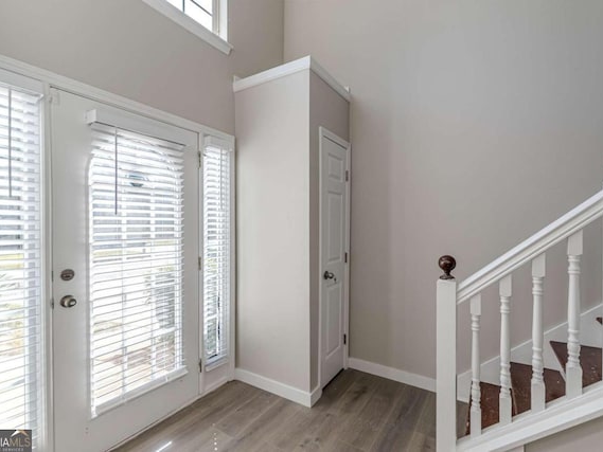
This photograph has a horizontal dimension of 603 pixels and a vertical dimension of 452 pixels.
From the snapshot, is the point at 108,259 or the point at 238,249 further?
the point at 238,249

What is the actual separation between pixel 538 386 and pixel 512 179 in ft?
4.82

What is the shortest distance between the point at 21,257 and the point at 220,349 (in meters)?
1.54

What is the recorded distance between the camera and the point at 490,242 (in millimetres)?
2288

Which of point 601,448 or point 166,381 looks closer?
point 601,448

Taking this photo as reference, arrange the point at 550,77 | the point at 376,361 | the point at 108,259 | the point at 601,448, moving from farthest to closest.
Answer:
1. the point at 376,361
2. the point at 550,77
3. the point at 108,259
4. the point at 601,448

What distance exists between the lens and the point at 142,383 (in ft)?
6.37

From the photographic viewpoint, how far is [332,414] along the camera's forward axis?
216 centimetres

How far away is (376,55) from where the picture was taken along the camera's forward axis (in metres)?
2.70

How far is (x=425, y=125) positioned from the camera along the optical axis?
250 cm

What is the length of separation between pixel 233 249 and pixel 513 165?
2.28 metres

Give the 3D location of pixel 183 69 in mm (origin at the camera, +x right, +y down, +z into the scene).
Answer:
(-851, -1138, 2185)

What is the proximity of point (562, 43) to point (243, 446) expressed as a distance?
11.2 ft

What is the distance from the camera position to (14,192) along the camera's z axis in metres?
1.41

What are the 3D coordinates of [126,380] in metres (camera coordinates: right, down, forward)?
(-1.07, 0.95, 1.85)

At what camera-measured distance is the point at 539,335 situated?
4.45 ft

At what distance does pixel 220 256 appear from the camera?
2.50 meters

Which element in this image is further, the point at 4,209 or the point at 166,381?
the point at 166,381

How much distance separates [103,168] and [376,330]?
245 cm

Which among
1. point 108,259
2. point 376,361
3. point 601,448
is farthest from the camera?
point 376,361

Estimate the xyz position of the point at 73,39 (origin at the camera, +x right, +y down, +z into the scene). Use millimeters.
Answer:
(-1214, -995, 1611)

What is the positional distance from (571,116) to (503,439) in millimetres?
2088

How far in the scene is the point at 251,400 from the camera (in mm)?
2327
